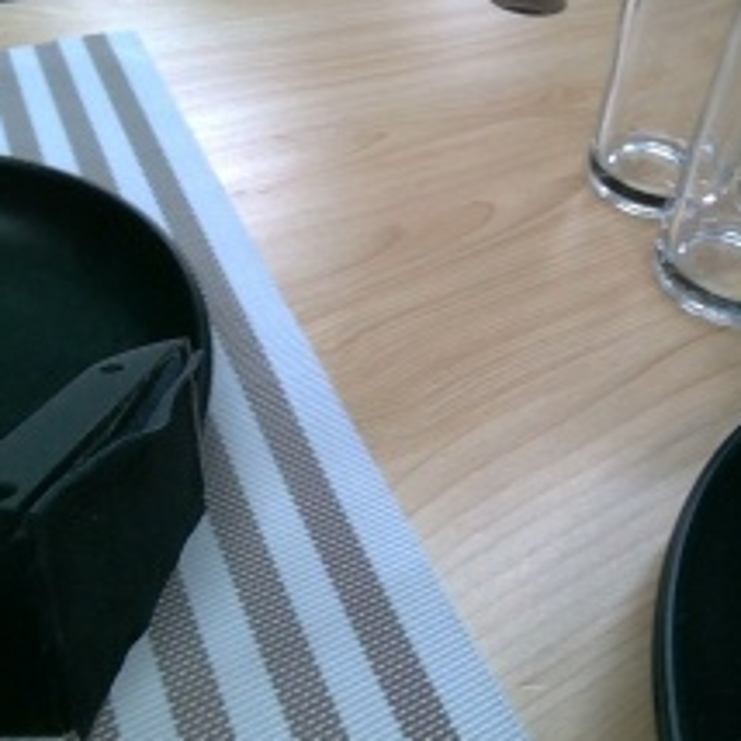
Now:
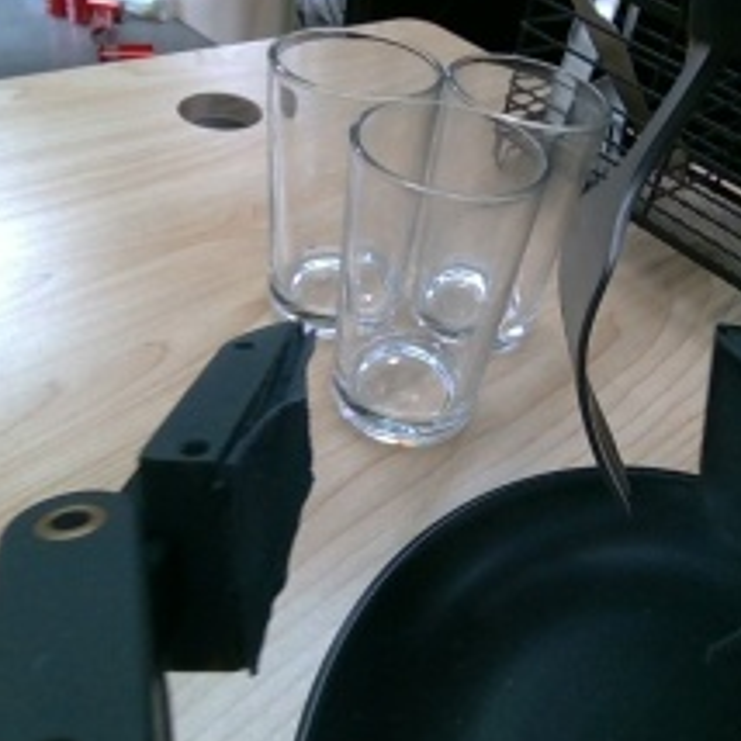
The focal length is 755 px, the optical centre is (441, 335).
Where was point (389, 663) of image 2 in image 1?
out of view
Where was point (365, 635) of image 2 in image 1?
[729, 478]
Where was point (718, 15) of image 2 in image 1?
moved
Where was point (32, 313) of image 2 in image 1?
[372, 166]
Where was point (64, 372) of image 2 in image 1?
[403, 219]
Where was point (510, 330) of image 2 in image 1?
out of view
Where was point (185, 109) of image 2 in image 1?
out of view
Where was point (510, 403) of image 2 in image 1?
out of view
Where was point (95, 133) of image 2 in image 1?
[413, 11]
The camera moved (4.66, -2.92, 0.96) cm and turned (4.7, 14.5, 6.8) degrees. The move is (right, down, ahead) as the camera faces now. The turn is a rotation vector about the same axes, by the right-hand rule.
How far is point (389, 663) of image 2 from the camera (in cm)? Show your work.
Match in image 1: out of view, so can't triangulate
Depth ~ 19.0 cm
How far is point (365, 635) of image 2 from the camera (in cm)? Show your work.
Match in image 1: (729, 478)
Lens distortion: small
With the camera's turn undone = (729, 478) rotated by (-4.7, -14.5, -6.8) degrees = (546, 509)
Shift in x = 546 - 365 = 181 px
Pixels from centre = 546 - 441 = 105 px
Depth = (focal length * move right - pixels from centre * move ahead) / shift = (755 * 4.66 - 105 * 0.96) / 181 = (3518.3 - 100.8) / 181 = 3417.5 / 181 = 18.9 cm
